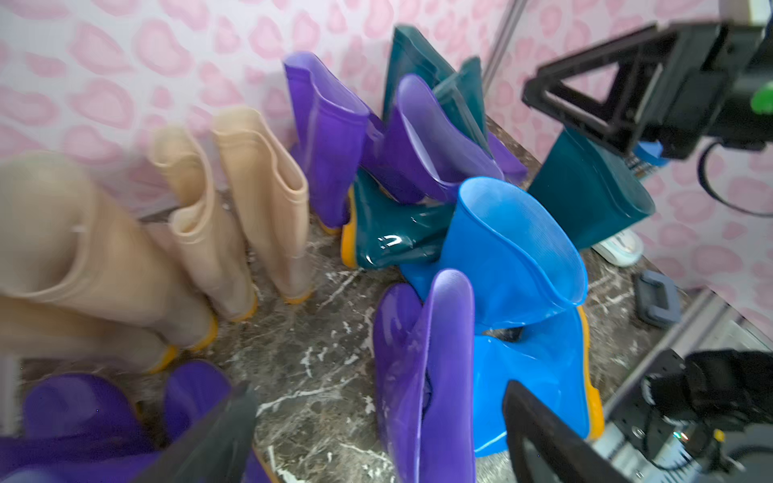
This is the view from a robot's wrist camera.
<question>Scanning the photo from top to bottom, do you reach the beige rain boot at column 76, row 336 before the tall beige rubber boot at column 240, row 121?</question>
<answer>no</answer>
<question>Suppose this photo were printed on window glass so it reads correctly from indoors. Seen from indoors, is the tall beige rubber boot at column 240, row 121 to the left or right of the beige rain boot at column 76, row 336?</question>
<answer>right</answer>
<question>If the beige rain boot at column 76, row 336 were shoved to the left across the picture, would it head toward the edge or the middle?</question>
<answer>the edge</answer>
<question>Which half, bottom or top, does the tall beige rubber boot at column 240, row 121 occupy after the frame is given a three-quarter turn clockwise?</question>
<answer>bottom</answer>
